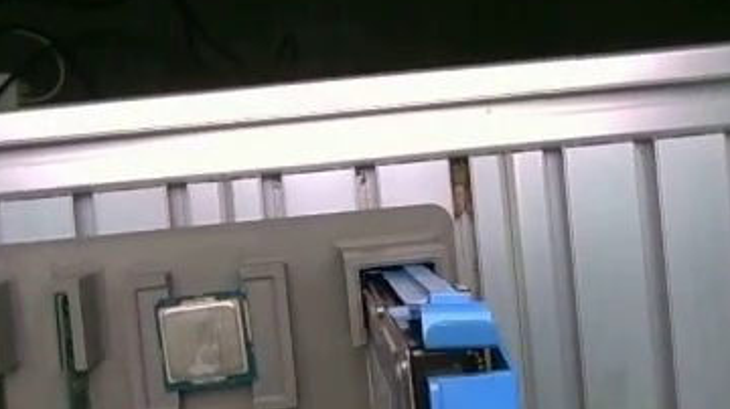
Question: If x were measured rightward from the left edge, which of the chip near <201, 343> and the image centre would have the higher x, the object or the centre?
Answer: The centre

Question: Where would you grab the chip near <201, 343>, its right or left side, to pull it in toward the middle of the image?
Answer: Right

Question: Moving straight at a fixed speed, which of the chip near <201, 343> or the disk would take the camera more seconds to touch?
Answer: The chip

